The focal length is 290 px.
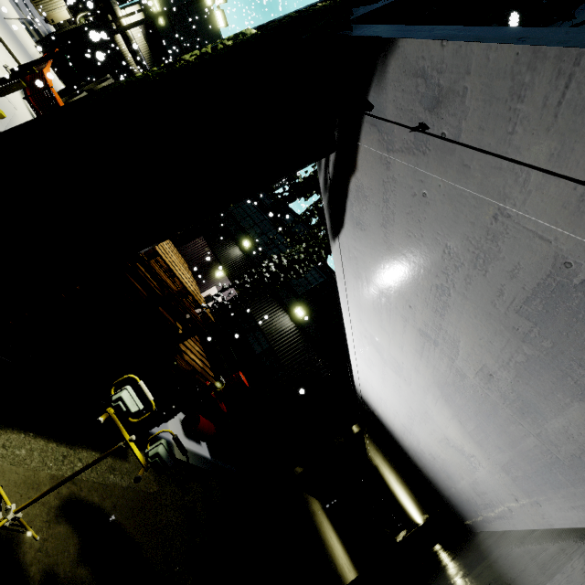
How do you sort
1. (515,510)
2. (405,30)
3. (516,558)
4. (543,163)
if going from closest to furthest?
(543,163) → (405,30) → (516,558) → (515,510)

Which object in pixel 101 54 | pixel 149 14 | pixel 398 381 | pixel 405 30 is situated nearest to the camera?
pixel 405 30

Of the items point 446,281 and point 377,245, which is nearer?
point 446,281

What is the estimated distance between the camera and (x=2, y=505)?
10.5 ft

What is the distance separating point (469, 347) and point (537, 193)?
172 centimetres

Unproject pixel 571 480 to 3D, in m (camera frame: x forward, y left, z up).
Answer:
(2.57, -2.45, -1.65)

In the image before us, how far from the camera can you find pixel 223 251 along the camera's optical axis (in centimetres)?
1652

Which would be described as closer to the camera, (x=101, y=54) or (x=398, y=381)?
(x=398, y=381)

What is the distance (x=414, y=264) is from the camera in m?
2.94

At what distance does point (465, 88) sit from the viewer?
163 centimetres

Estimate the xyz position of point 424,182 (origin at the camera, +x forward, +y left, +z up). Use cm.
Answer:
(225, -102, 85)

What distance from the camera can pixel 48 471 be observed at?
3.92m

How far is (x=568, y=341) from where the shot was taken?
6.22 feet

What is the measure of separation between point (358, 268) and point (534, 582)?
3.46m

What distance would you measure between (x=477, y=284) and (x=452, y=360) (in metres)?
1.29

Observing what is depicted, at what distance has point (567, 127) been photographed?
133 cm

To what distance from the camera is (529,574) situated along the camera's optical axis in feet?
8.75

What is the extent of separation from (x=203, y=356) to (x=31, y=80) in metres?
16.5

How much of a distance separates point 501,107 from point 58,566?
589cm

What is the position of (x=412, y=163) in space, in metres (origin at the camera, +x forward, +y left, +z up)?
(2.25, -0.93, 1.00)

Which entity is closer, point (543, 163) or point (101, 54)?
point (543, 163)

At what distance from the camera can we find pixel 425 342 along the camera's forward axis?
11.8 feet

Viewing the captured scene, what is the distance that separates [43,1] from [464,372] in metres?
40.6
